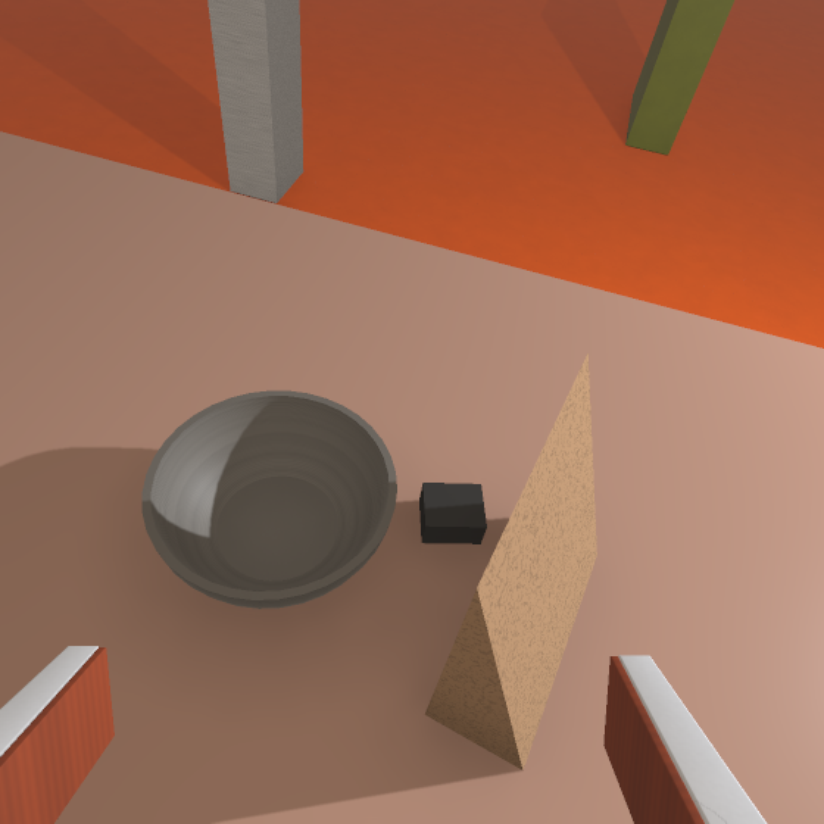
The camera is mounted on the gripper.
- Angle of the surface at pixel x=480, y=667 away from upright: 0°
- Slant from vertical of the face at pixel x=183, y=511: 36°
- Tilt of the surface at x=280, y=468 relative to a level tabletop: 35°
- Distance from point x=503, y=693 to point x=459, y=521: 3 in
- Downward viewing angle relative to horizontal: 49°
